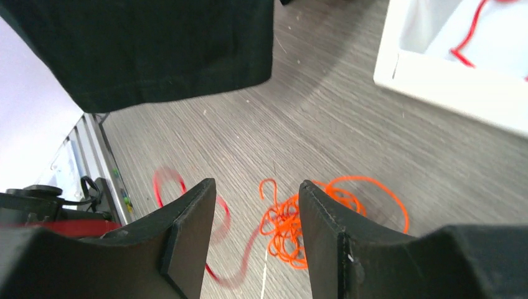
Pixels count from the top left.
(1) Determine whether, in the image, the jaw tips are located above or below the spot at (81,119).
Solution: Below
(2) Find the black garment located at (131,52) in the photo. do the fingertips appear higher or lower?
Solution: Lower
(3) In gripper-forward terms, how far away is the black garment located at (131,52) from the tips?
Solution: 83 millimeters
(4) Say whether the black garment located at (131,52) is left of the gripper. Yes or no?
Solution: Yes
